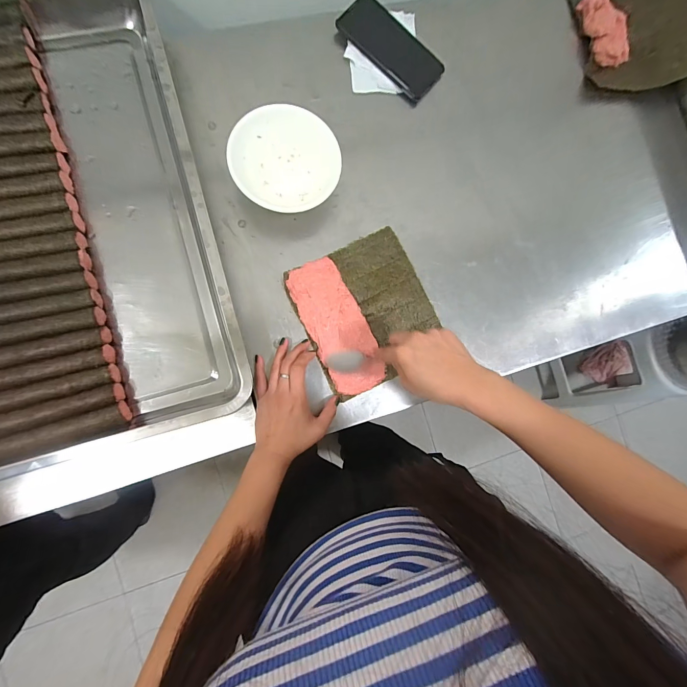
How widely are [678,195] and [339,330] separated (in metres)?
0.675

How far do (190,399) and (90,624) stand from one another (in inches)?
50.37

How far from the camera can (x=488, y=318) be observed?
53.0cm

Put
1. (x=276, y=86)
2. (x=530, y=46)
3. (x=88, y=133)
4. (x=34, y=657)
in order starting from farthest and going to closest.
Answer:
(x=34, y=657) > (x=530, y=46) > (x=276, y=86) > (x=88, y=133)

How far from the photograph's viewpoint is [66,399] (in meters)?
0.395

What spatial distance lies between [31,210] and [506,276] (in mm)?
654

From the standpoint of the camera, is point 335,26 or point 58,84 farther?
point 335,26

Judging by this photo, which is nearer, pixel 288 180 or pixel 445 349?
pixel 445 349

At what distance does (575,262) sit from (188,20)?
0.693 meters

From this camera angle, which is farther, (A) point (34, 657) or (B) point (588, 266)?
(A) point (34, 657)

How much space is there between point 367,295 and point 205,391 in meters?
0.260

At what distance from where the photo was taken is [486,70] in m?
0.553

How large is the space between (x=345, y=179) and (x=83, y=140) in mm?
355

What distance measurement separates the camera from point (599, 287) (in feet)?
1.822

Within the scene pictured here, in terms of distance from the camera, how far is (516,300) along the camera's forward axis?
0.540 m

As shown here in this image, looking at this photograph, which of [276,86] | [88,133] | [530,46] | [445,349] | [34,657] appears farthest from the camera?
[34,657]

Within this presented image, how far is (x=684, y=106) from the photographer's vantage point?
601 mm

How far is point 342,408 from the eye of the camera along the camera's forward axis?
0.472 metres

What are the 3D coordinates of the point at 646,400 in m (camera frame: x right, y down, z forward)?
(1.161, 0.221, 1.336)

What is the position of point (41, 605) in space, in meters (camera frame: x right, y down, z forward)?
(-0.966, 0.837, 1.027)

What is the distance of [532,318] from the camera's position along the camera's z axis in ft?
1.764

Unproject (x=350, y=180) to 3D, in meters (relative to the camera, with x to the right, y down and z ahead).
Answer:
(0.010, -0.241, 0.515)

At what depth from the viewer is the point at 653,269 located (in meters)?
0.571
